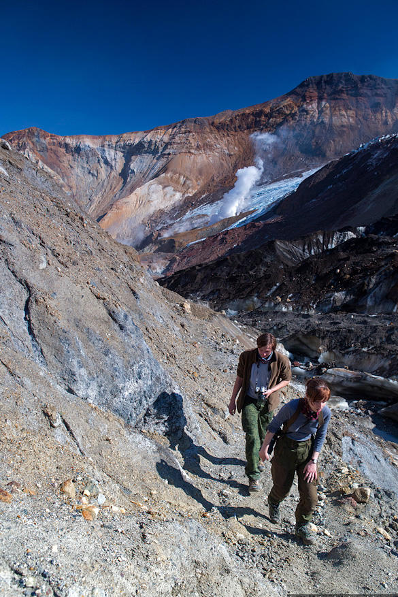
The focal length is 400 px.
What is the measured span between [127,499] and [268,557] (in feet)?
3.29

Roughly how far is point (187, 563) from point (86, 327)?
88.0 inches

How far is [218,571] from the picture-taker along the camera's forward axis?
2238 mm

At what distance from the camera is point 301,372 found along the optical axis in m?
9.06

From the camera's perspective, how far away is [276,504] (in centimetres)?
310

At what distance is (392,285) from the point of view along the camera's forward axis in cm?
1489

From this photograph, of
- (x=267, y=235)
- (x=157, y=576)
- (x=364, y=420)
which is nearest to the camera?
(x=157, y=576)

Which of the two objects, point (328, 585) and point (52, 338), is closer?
point (328, 585)

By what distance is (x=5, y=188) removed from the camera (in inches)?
186

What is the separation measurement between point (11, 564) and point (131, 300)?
400 centimetres

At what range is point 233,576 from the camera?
2.26m

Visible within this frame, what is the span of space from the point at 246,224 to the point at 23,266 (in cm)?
4521

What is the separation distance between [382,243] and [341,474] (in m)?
17.7

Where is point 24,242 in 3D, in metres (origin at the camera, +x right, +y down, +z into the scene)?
(-1.78, -0.57, 4.09)

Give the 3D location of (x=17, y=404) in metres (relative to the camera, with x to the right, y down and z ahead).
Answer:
(-1.20, 0.70, 2.63)

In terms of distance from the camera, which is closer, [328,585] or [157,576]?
[157,576]

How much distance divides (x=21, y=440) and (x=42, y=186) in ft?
14.0

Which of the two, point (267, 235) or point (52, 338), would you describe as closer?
point (52, 338)

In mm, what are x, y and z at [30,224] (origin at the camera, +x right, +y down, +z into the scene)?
(-1889, -830, 4467)

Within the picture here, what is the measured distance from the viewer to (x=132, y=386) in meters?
3.76

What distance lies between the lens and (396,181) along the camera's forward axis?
108 ft

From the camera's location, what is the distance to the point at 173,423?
397 centimetres

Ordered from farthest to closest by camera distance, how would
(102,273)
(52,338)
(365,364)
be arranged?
(365,364) → (102,273) → (52,338)
